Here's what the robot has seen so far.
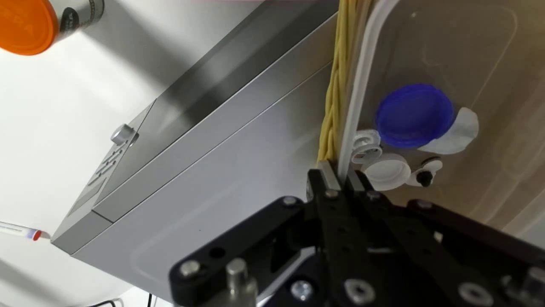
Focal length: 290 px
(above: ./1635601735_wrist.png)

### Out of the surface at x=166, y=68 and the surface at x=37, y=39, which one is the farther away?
surface at x=166, y=68

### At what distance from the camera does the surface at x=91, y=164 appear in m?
0.536

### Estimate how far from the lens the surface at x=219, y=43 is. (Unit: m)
0.404

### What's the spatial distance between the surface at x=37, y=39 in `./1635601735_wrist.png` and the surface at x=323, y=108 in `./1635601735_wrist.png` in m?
0.292

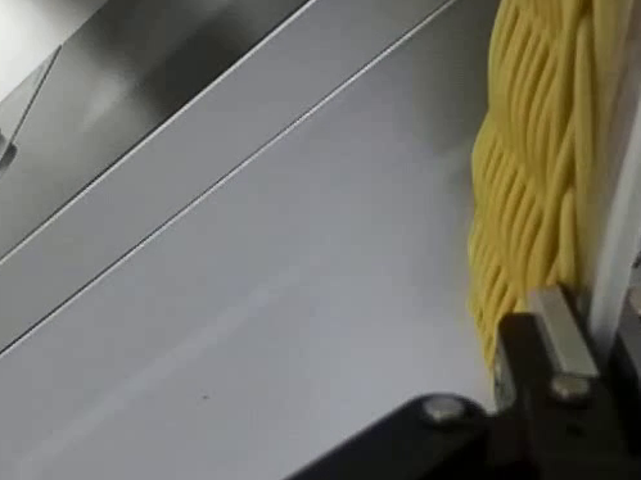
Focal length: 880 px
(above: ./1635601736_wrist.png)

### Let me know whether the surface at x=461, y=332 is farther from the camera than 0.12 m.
Yes.

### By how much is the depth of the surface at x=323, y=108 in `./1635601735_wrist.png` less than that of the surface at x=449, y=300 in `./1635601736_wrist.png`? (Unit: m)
0.074

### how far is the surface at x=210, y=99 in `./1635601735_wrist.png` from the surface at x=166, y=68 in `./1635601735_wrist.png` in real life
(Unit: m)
0.241

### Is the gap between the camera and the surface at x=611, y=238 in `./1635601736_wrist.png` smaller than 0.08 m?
No.

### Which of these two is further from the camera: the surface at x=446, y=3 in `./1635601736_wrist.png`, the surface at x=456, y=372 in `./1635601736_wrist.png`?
surface at x=456, y=372 in `./1635601736_wrist.png`

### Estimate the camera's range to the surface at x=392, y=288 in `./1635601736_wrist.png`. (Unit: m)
0.290

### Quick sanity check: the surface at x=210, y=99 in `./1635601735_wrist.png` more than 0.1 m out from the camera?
Yes.

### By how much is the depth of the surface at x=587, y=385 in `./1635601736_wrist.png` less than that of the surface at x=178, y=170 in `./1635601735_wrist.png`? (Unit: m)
0.119

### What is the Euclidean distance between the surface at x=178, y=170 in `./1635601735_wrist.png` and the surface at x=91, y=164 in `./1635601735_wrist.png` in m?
0.383

